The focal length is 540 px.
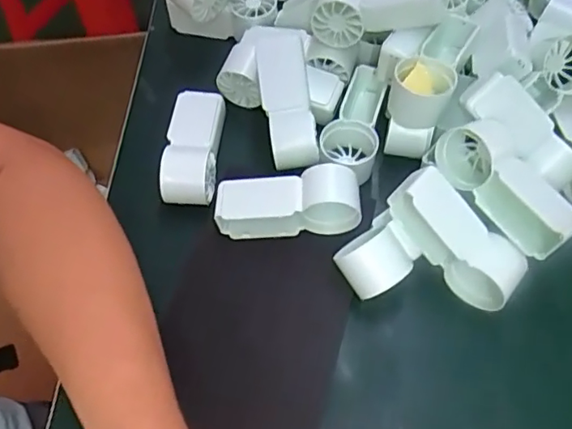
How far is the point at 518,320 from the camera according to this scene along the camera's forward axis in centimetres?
33.9

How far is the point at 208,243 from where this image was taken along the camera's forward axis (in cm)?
37.8

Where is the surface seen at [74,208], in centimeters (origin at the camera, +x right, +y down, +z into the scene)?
(-12.8, -0.4, 32.7)

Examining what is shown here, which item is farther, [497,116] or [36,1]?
[36,1]

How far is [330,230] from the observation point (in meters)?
0.368

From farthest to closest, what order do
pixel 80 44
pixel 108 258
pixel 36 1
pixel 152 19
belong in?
pixel 36 1, pixel 80 44, pixel 152 19, pixel 108 258

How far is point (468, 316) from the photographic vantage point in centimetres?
34.6

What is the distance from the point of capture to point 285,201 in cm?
34.9

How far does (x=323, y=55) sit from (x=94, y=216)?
0.680 feet

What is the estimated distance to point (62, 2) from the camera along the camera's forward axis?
3.330 ft

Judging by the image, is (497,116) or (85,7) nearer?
(497,116)

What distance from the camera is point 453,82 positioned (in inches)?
13.95

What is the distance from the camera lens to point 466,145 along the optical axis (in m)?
0.358

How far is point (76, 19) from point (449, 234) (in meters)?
0.932

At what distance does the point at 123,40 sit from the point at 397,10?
0.648 metres

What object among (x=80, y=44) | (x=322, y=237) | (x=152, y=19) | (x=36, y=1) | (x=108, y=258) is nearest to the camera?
(x=108, y=258)

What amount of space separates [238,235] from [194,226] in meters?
0.036

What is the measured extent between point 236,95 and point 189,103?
0.127ft

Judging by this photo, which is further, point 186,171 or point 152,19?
point 152,19

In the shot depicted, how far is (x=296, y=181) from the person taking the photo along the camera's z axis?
35.9 centimetres

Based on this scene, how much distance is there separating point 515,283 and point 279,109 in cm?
19.3

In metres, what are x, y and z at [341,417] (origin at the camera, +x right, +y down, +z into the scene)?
(0.033, 0.119, 0.319)

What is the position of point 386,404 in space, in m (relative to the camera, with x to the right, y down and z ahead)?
(0.060, 0.112, 0.321)
